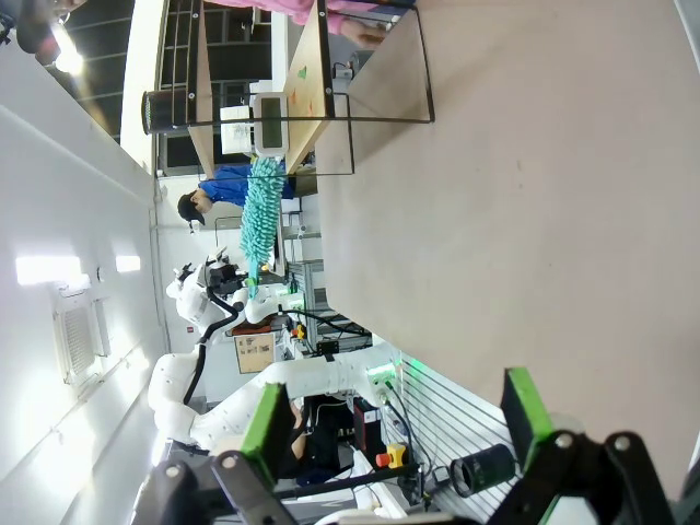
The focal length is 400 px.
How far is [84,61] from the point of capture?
12.820 ft

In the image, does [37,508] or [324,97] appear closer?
[324,97]

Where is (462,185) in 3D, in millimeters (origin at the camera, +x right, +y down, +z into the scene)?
(155, -116, 496)

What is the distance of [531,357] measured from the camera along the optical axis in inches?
15.21

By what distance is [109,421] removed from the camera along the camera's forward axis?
3.174 meters

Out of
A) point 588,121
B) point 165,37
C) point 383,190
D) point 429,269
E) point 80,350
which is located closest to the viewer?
point 588,121

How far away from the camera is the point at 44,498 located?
1755mm

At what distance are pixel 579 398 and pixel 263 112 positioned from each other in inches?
27.28

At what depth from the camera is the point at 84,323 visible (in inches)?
117.97

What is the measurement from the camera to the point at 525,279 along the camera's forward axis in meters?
0.390

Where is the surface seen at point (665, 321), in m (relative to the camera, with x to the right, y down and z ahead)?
(0.234, 0.034, 0.221)

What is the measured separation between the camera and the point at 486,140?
42.9 cm

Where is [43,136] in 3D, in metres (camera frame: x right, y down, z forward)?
(-2.273, -1.048, 2.273)

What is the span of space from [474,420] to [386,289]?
12.87 inches

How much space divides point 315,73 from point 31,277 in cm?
274.8

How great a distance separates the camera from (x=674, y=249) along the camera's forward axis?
0.210m

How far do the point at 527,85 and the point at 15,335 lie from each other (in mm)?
2839

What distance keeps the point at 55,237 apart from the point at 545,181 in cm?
333.5

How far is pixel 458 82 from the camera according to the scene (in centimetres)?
46.6

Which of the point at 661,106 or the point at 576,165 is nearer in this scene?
the point at 661,106

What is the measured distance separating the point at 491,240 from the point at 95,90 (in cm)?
548.5

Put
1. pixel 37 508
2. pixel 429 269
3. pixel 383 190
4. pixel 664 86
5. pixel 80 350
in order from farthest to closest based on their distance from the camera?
pixel 80 350 → pixel 37 508 → pixel 383 190 → pixel 429 269 → pixel 664 86

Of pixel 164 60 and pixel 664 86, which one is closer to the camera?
pixel 664 86
